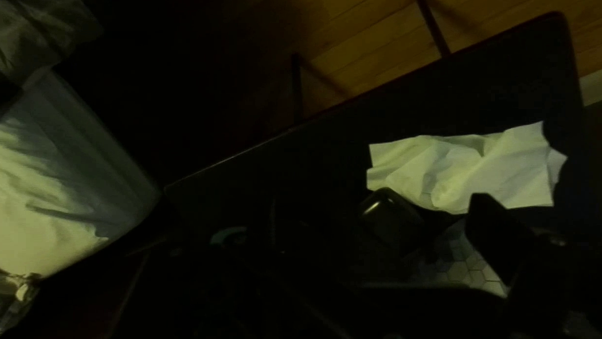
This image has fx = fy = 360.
far object the point at (45,250) vs the black table located at (280,168):
The point at (45,250).
the crumpled white tissue located at (460,172) depth:
39 centimeters.
farther of the point at (313,107) and the point at (564,211):
The point at (313,107).
Euclidean distance the crumpled white tissue located at (460,172) to the black table located at (280,168):
20 centimeters.
